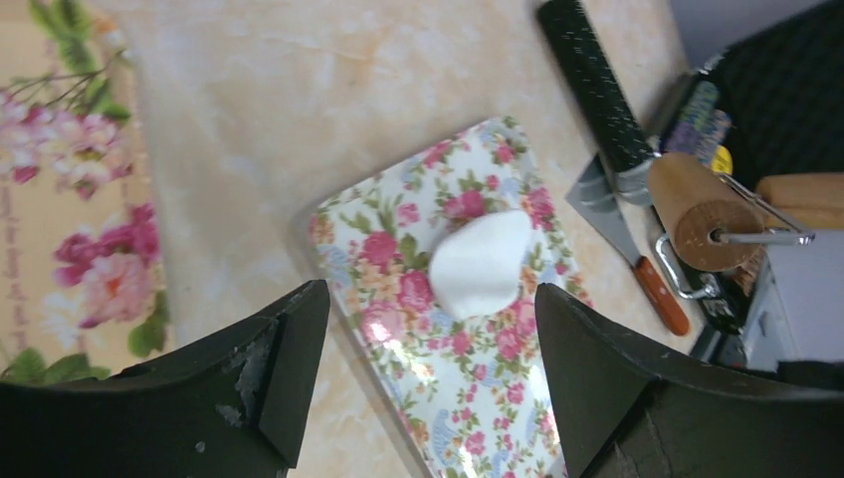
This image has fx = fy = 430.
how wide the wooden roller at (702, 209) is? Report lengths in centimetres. 3.0cm.
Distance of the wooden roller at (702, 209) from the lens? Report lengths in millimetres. 159mm.
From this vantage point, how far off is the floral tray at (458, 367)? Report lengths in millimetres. 316mm.
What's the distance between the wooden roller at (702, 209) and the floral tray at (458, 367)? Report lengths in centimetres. 20.6cm.
